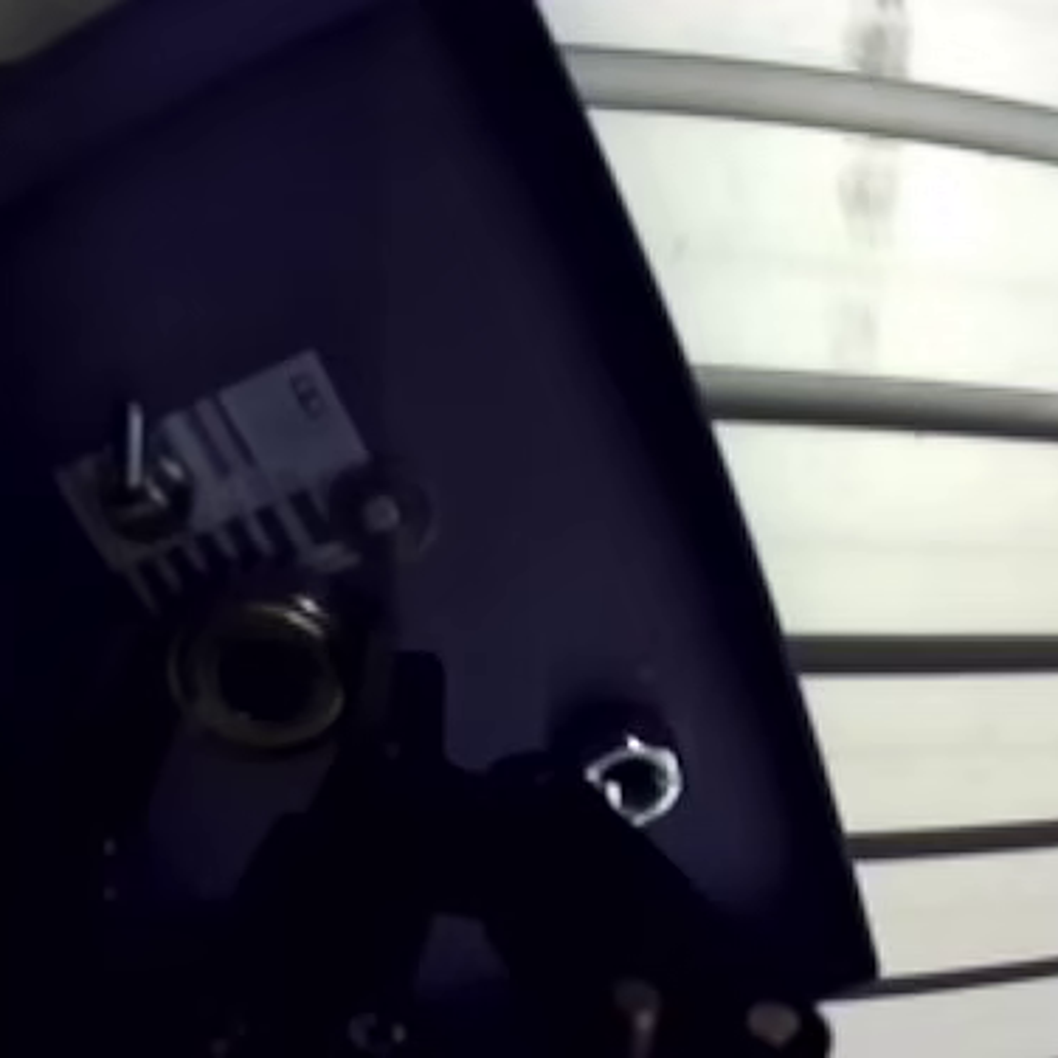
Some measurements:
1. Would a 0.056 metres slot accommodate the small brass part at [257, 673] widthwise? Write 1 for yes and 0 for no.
1
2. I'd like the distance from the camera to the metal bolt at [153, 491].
0.168 metres.
